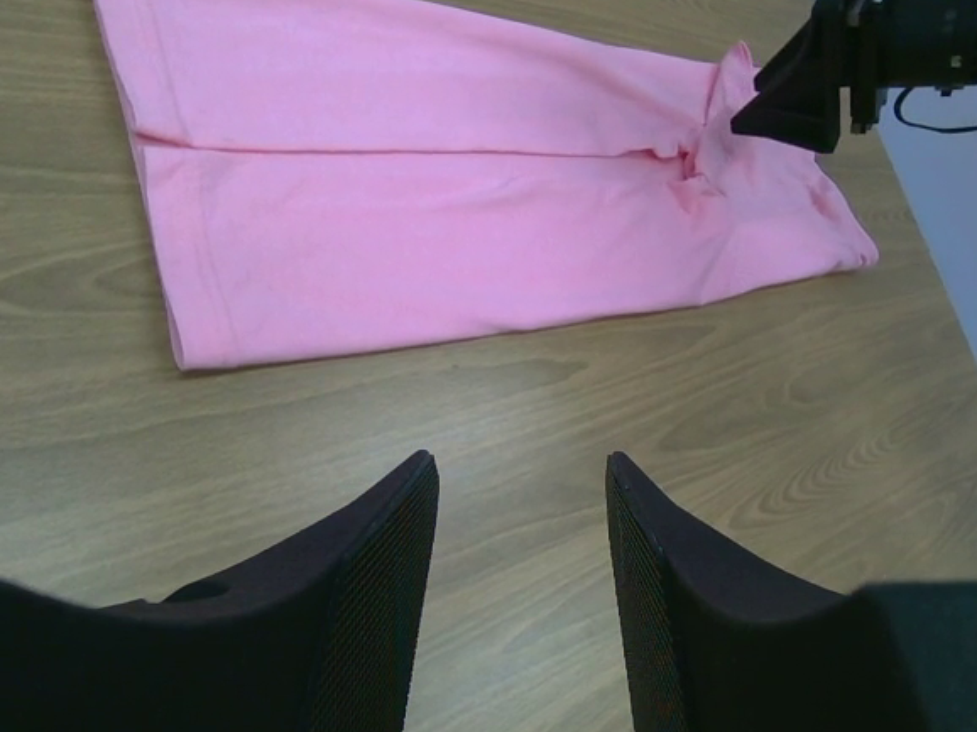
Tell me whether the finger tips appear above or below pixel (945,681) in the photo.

Above

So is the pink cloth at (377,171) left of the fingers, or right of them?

Left

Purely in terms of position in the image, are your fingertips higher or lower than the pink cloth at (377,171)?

Lower

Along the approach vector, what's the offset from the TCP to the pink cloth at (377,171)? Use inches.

9.6 inches

